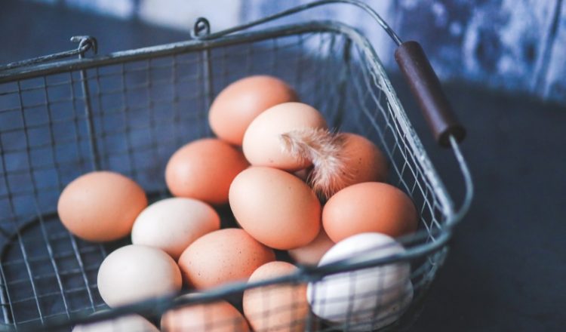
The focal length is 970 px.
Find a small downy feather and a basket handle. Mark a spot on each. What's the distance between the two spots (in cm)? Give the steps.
Small downy feather: at (320, 158), depth ≈ 59.2 cm
Basket handle: at (429, 93), depth ≈ 54.1 cm
Offset across the image ≈ 6.8 cm
Depth offset = 59.2 - 54.1 = 5.1 cm
Distance = sqrt(offset across the image^2 + depth offset^2) = sqrt(6.8^2 + 5.1^2) = 8.5 cm
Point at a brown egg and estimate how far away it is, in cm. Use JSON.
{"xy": [223, 258], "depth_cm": 58.1}
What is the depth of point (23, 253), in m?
0.653
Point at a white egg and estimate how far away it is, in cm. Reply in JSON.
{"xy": [174, 224], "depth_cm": 61.4}
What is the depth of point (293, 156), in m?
0.594
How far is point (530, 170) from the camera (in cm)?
77.9
